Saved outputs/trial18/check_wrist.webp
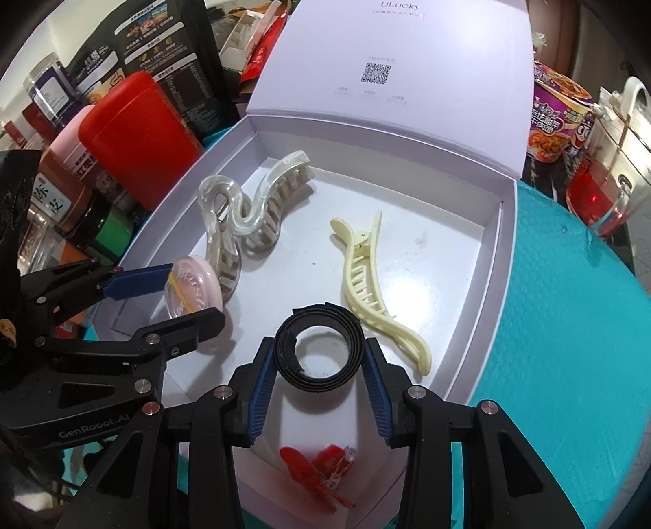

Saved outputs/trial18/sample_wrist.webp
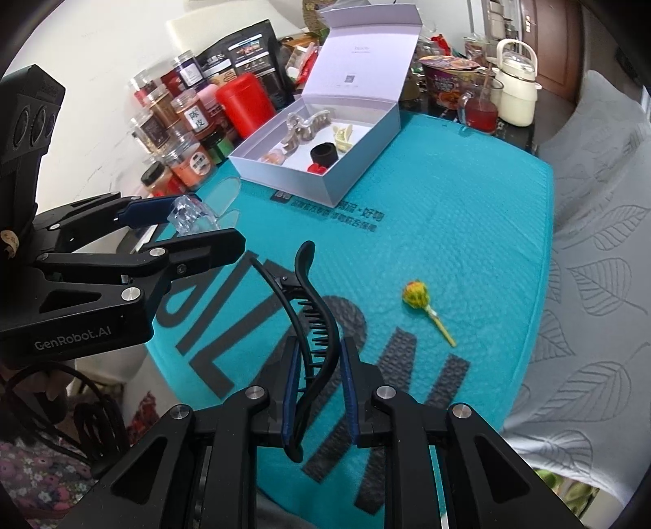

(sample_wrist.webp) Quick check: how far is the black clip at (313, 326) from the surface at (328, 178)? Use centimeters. 22.9
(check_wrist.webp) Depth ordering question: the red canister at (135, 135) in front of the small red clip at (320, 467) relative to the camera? no
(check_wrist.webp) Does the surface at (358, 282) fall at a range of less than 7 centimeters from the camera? no
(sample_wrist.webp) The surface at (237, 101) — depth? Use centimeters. 42.2
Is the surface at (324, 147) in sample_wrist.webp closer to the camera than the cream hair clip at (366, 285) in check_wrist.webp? no
